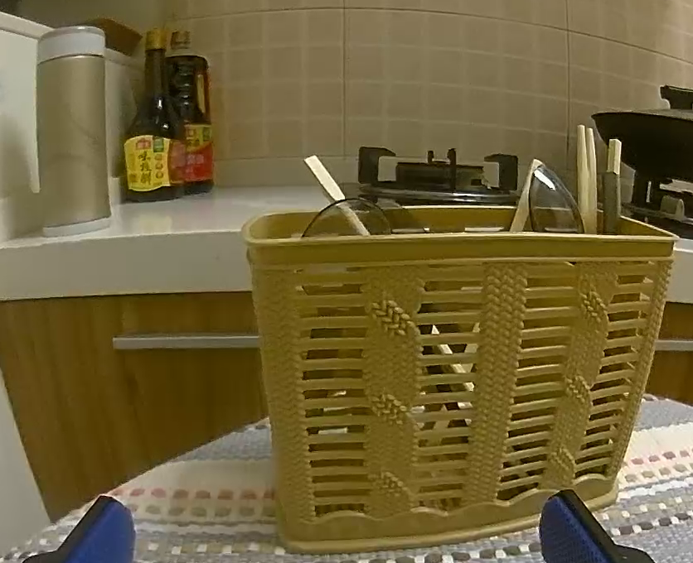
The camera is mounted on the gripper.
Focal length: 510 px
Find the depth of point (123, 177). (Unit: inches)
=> That's 28.5 inches.
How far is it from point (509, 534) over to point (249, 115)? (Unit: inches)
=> I get 34.4 inches.
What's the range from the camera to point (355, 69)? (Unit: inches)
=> That's 35.7 inches.
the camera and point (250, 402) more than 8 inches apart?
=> Yep
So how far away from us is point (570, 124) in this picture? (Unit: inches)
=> It's 36.5 inches away.
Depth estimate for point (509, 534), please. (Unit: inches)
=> Depth: 8.4 inches.
